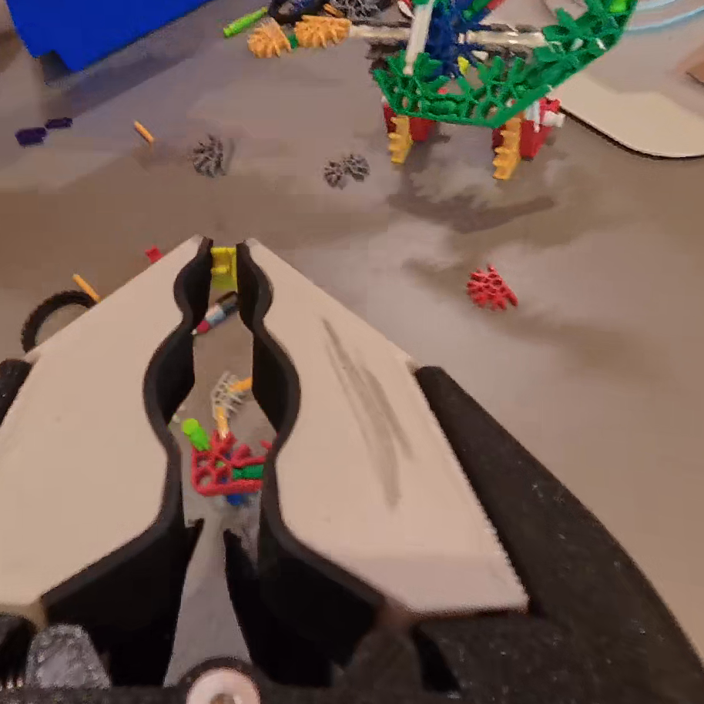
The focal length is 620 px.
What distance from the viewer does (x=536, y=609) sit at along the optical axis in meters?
0.071

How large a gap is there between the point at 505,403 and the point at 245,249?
5.79 inches

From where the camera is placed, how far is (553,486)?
8.5 cm

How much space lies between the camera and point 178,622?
0.223 m

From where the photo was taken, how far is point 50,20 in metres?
0.399

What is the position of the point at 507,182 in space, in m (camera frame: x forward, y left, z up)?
(0.305, -0.067, 0.080)

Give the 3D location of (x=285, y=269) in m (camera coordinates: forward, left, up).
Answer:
(0.119, 0.014, 0.016)

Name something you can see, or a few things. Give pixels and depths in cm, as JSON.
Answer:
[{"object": "desk", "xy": [610, 341], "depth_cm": 25.5}, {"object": "rod-and-connector model", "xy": [489, 5], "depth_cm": 25.1}]

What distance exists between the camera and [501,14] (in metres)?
0.366

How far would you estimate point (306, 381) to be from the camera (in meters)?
0.094

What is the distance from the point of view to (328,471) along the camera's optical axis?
0.263 ft

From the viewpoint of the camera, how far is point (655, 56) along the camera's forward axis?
324mm
